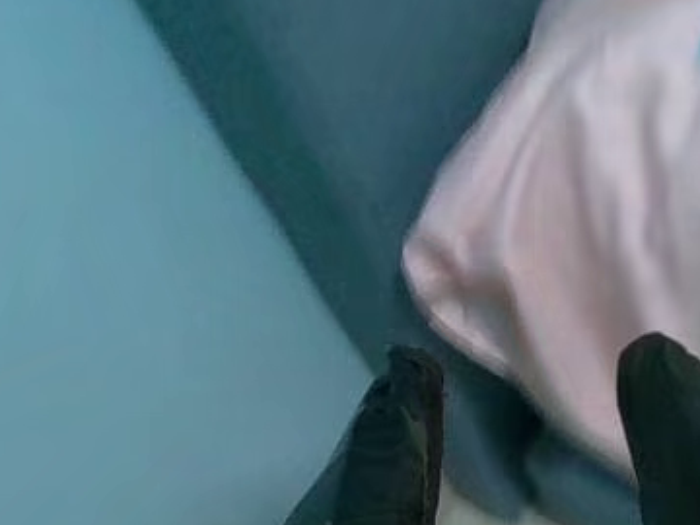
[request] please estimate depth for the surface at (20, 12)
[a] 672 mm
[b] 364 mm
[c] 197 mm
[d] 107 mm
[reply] b
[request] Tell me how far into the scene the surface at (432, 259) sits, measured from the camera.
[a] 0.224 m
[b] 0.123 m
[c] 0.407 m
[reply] c
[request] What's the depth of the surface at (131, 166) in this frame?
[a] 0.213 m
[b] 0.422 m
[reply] b
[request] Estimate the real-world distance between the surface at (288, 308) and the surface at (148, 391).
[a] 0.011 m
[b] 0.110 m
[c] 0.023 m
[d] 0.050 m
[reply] b
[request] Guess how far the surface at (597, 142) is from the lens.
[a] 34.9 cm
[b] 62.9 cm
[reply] a
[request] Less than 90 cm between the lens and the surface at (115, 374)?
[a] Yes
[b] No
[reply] a
